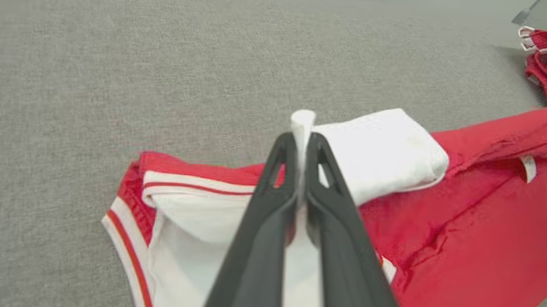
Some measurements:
What's the depth of the spot at 81,17 in this frame (inches)? A rough figure will do. Answer in JSON.
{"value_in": 11}

Need depth of the spot at 540,43 from the camera. Use inches. A rough figure will do. Answer in JSON.
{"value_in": 17}

Let me know the depth of the spot at 206,110. Use inches. A rough figure will do. Answer in JSON.
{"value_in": 10}

Give the depth of the spot at 87,242 relative to the camera. Use inches. A rough figure will do. Answer in JSON.
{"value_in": 8}

From where this photo was taken, how far away is the spot at 5,182 (inches)? A rough figure will do. Answer in JSON.
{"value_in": 8}

Camera-wise, the spot at 94,105 or the spot at 15,205, which is closer? Answer in JSON.
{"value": "spot at 15,205"}

I'm wondering how far the spot at 206,110 is from the spot at 81,17. Use inches. A rough figure will do. Answer in JSON.
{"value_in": 5}

